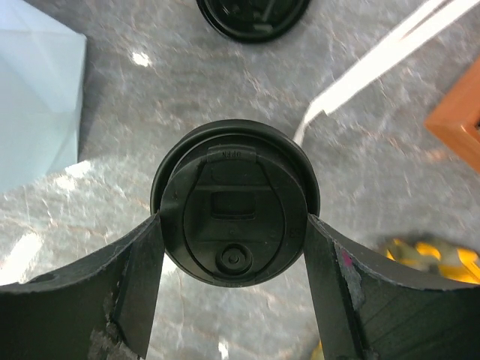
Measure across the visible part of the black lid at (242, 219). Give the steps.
Actual size ≈ 8.3 cm
Edge pixels: (207, 124), (265, 280)
Size in the image = sqrt((265 - 207)^2 + (280 - 124)^2) = 166 px
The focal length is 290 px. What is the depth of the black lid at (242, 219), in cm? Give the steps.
Depth = focal length * actual size / size in the image = 290 * 8.3 / 166 = 14.5 cm
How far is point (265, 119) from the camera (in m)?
0.26
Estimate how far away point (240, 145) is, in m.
0.13
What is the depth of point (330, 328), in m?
0.11
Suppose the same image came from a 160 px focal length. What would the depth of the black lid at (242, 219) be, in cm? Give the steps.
Depth = focal length * actual size / size in the image = 160 * 8.3 / 166 = 8.0 cm
